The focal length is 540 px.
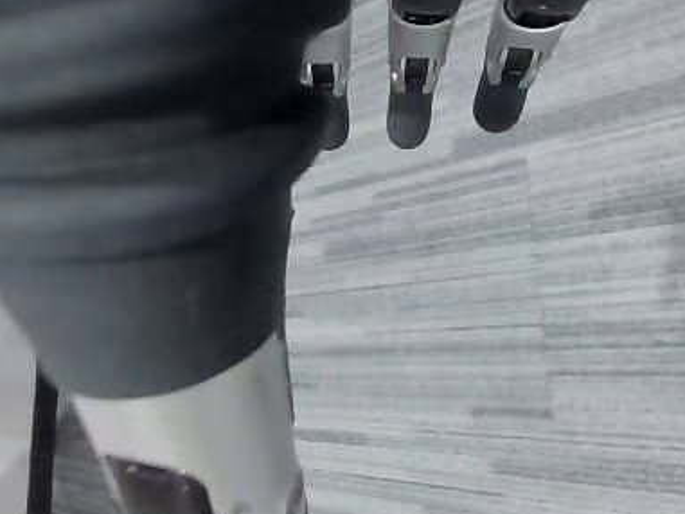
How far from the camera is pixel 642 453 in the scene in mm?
548

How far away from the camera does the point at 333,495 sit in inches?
31.34

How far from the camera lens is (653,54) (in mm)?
565

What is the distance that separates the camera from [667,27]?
0.557 metres

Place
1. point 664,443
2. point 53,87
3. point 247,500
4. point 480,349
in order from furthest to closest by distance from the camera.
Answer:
1. point 480,349
2. point 664,443
3. point 247,500
4. point 53,87

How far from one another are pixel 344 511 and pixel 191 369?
2.623 ft

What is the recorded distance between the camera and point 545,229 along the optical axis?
24.70 inches

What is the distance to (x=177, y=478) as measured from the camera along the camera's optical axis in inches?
2.53

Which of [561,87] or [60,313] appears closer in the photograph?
[60,313]

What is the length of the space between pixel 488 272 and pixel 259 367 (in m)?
0.635

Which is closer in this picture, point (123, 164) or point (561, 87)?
point (123, 164)

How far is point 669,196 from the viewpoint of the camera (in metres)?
0.547

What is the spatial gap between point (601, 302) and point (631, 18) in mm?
316

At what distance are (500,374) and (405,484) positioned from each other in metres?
0.201

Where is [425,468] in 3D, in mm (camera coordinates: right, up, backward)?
(105, -267, -704)

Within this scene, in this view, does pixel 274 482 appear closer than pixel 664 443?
Yes

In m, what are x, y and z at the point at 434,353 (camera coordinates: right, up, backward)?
(0.119, -0.123, -0.710)

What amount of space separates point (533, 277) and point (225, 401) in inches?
24.34

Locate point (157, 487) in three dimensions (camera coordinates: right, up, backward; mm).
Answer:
(-22, -27, -65)

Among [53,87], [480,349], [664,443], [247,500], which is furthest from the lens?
[480,349]

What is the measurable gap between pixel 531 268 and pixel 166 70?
2.098ft

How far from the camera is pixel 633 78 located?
0.576 metres

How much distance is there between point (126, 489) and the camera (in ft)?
0.221
